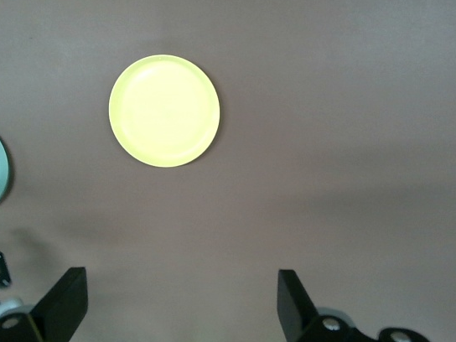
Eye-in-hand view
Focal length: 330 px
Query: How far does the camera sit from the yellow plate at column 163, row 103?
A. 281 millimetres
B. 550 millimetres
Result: B
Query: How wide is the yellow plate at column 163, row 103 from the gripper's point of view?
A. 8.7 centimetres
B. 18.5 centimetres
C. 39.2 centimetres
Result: B
